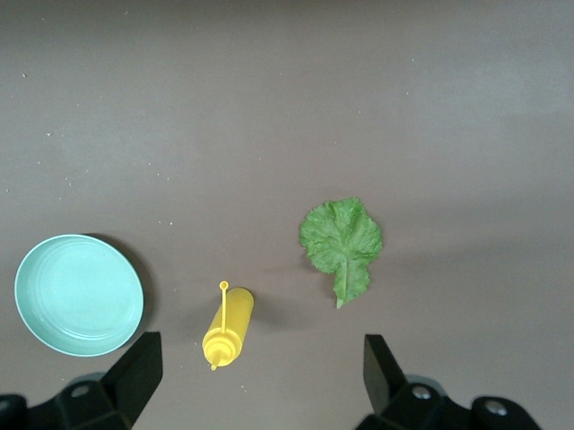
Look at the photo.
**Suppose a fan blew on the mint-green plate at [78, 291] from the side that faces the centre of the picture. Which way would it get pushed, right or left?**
Left

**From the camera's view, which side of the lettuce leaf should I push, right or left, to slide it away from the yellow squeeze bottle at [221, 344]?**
Left

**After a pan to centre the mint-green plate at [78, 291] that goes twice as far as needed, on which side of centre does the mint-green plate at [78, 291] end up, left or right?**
Right

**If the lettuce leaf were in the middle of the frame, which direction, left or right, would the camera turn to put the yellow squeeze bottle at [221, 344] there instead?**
Left

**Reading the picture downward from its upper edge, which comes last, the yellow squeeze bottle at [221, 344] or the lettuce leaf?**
The yellow squeeze bottle

